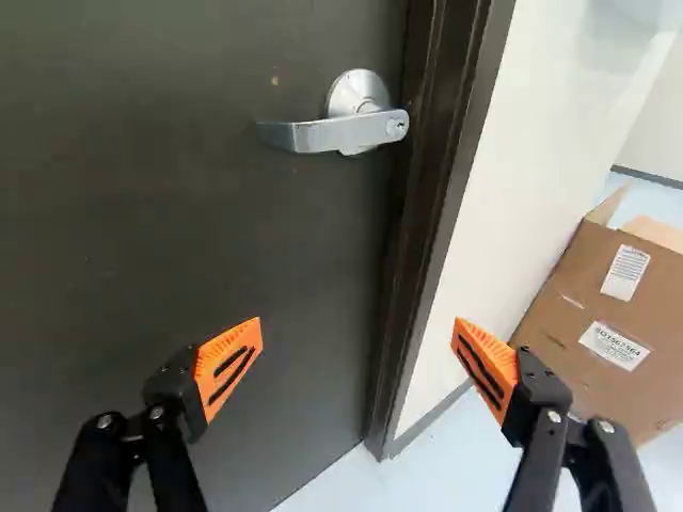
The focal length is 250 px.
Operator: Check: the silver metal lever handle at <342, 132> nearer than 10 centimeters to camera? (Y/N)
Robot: N
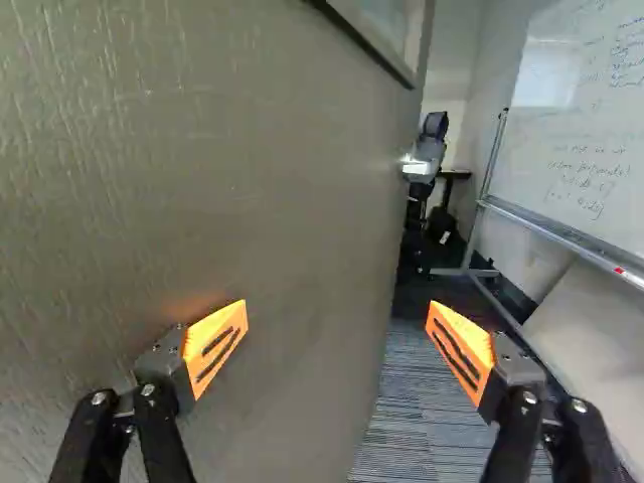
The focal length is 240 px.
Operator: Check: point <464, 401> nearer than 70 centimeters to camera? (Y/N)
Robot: N
